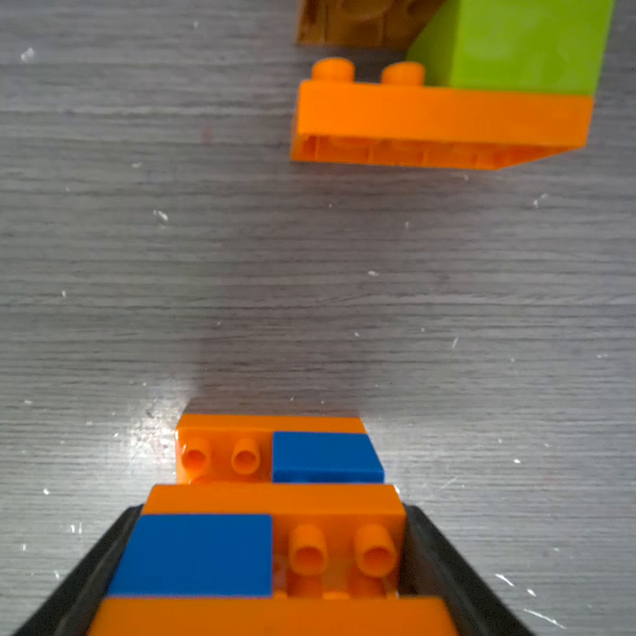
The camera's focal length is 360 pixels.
### Lateral shift needed to align the end effector with the lime green brick at pixel (515, 44)? In centimeters, please. Digits only. Count left as positive.
-4.7

### Horizontal and vertical move so the jaws point at the orange brick at pixel (438, 115)? In centimeters, please. Digits only. Count left and down as positive.
(-3.3, -9.0)

### How much should the hand move up or down, in its own frame, to line up with the lime green brick at pixel (515, 44)? In centimeters, please. Digits only. Count down as positive.
-10.2

### What is the depth value of the lime green brick at pixel (515, 44)? In centimeters, please. Digits only.
7.3

### Tell me the along-axis distance from the gripper's tips to the orange brick at pixel (438, 115). In centimeters, please. Digits only.
2.4

